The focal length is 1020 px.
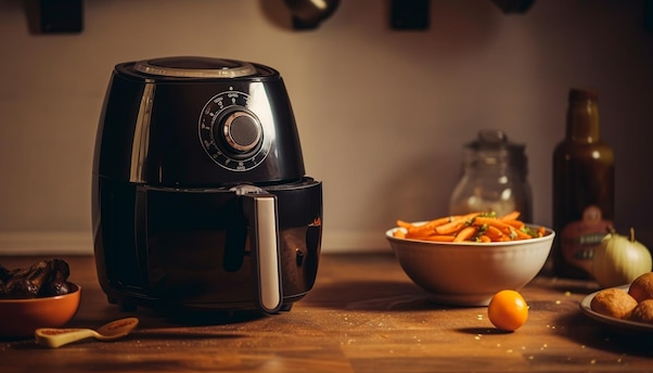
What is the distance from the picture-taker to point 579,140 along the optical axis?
1.55 m

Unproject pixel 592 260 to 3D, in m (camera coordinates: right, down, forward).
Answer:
(0.39, 0.11, 1.51)

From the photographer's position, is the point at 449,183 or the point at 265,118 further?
the point at 449,183

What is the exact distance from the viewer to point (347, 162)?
71.9 inches

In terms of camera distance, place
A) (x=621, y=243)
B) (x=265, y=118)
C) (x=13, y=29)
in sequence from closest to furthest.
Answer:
1. (x=265, y=118)
2. (x=621, y=243)
3. (x=13, y=29)

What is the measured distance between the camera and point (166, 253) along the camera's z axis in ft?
3.82

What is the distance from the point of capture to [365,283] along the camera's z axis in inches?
60.2

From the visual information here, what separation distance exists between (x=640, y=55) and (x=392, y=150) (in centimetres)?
48

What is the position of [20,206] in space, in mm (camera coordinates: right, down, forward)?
(-541, 35, 1799)

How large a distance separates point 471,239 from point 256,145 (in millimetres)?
330

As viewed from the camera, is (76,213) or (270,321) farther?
(76,213)

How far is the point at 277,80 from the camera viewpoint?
49.1 inches

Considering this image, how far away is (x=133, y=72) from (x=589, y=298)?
2.02 ft

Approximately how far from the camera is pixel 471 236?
134 cm

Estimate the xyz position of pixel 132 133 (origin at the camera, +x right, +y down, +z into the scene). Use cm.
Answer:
(-23, -6, 119)

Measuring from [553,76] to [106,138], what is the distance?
3.00ft

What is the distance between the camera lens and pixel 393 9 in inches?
70.4

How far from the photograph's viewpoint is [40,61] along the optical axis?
1.77 m

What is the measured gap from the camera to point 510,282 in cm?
132

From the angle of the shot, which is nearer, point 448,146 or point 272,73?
point 272,73

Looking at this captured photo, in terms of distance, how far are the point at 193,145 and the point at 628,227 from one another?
1004mm

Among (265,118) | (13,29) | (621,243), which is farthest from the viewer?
(13,29)

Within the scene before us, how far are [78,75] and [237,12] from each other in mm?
297
